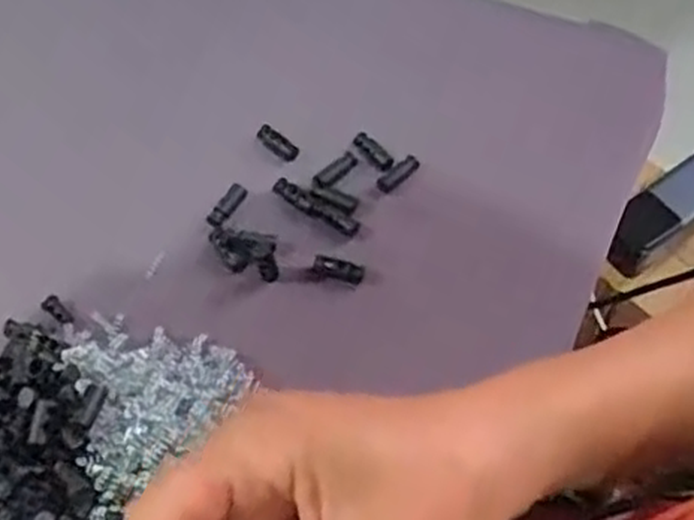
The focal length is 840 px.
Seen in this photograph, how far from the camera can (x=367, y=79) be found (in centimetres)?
63.2

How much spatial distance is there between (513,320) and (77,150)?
427 mm

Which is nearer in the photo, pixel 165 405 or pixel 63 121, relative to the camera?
pixel 165 405

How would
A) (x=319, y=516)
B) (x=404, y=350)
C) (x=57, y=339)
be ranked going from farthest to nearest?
1. (x=404, y=350)
2. (x=57, y=339)
3. (x=319, y=516)

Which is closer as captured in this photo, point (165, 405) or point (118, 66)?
point (165, 405)

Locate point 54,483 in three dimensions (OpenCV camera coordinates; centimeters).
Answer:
(-11.6, 8.9, 34.1)

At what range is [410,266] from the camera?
43.5cm

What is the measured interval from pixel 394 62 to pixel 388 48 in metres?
0.012

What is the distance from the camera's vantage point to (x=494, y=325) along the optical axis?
44.7 cm

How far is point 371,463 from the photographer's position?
0.245 meters

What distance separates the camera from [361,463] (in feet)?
0.798

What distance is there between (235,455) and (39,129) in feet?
1.743

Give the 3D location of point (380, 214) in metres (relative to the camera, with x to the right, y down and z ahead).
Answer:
(0.017, -0.023, 0.429)

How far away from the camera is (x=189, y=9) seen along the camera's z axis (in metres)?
0.643

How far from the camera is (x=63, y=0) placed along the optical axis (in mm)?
661

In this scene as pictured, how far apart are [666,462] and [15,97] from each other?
1.873 ft

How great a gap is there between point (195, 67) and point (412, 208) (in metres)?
0.310

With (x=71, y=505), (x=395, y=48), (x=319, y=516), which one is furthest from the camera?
(x=395, y=48)

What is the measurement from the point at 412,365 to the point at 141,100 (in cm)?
33.7

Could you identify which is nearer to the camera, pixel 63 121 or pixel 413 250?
pixel 413 250

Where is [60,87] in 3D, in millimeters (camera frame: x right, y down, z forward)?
(-227, -137, 680)

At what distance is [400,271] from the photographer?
0.438 m

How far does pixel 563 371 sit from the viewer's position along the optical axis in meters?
0.296
